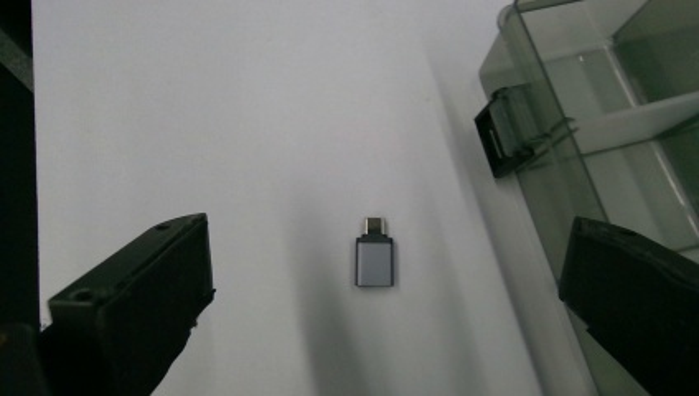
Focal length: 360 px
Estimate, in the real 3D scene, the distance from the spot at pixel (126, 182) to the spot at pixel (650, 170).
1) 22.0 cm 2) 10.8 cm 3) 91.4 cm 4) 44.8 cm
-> 1)
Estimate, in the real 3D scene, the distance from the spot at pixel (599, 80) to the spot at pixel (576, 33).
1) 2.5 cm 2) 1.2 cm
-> 1)
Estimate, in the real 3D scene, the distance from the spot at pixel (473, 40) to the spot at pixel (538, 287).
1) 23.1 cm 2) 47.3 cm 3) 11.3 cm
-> 3)
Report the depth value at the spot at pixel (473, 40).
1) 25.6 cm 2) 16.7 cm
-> 2)
